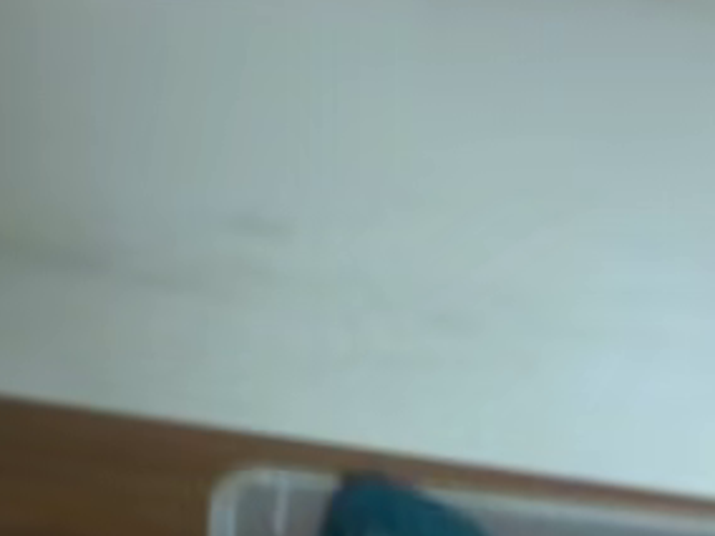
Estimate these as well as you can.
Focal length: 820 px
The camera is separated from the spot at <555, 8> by 537 mm.
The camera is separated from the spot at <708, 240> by 603 mm.
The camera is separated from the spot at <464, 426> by 647 mm.
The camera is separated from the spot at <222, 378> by 617 mm.
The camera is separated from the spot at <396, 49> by 539 mm.
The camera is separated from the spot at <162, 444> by 590 mm.
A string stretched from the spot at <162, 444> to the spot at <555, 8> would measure 398 mm.
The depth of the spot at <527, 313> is 615 mm.
